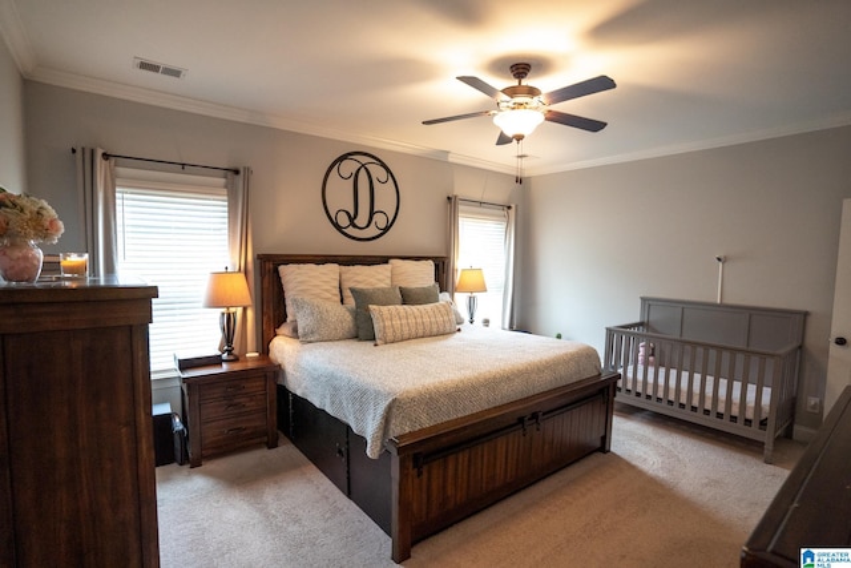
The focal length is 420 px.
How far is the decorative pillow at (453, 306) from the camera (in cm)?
423.0
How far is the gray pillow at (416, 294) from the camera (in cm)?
386.3
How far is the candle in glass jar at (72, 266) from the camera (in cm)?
153.8
